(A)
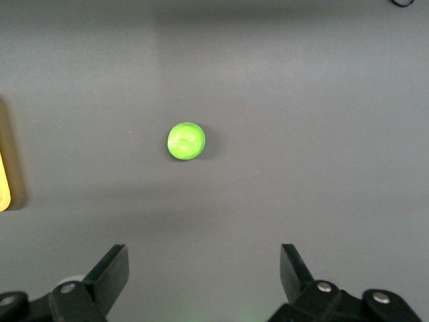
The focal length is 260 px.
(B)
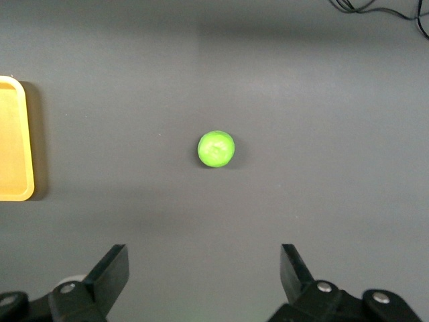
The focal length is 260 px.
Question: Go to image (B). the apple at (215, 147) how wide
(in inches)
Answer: 3.0

